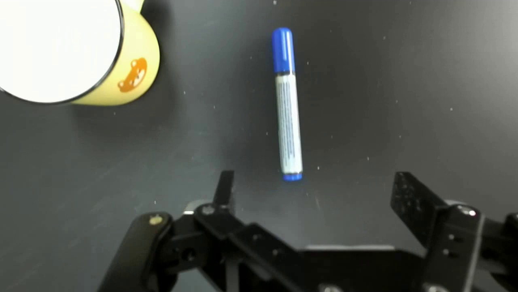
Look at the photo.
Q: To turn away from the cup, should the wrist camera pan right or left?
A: Right.
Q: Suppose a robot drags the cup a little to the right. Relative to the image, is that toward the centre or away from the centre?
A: Toward the centre.
